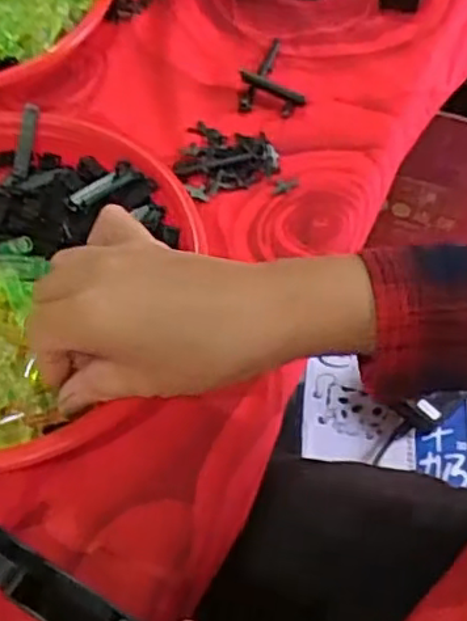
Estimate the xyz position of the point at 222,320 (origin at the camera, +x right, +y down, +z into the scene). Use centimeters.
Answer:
(-0.5, 0.5, 35.4)

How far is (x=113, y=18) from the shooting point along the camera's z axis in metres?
0.623

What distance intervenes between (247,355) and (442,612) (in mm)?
166

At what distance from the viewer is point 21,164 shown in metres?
0.523

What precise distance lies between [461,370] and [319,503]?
0.143m

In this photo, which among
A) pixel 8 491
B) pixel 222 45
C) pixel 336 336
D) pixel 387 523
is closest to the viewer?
pixel 336 336

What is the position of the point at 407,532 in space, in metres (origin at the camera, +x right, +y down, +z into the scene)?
(0.102, 0.132, 0.456)

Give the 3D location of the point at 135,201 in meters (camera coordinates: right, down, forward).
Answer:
(-0.060, -0.066, 0.479)

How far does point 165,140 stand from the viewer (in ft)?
1.794

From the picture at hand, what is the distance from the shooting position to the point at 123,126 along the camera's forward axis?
0.555 m

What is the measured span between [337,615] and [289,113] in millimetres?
334

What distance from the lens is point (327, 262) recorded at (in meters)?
0.360

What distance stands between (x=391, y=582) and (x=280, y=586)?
0.204 feet

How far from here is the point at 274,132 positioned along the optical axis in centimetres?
54.7

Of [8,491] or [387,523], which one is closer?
[8,491]

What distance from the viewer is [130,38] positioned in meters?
0.601

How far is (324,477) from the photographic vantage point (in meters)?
0.498

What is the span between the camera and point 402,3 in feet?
2.026

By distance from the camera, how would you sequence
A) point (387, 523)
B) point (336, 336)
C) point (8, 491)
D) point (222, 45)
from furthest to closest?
1. point (222, 45)
2. point (387, 523)
3. point (8, 491)
4. point (336, 336)

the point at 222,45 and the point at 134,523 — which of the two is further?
the point at 222,45

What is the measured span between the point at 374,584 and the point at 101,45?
0.435 metres

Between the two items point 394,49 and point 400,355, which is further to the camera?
point 394,49

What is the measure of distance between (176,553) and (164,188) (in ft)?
0.734
